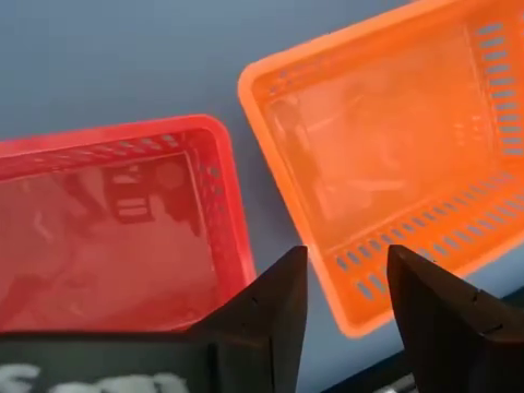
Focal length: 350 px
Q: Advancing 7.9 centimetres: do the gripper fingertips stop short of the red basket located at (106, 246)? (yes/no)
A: no
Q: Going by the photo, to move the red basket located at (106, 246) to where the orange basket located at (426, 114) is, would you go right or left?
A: right
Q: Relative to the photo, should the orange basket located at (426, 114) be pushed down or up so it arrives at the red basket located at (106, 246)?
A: down
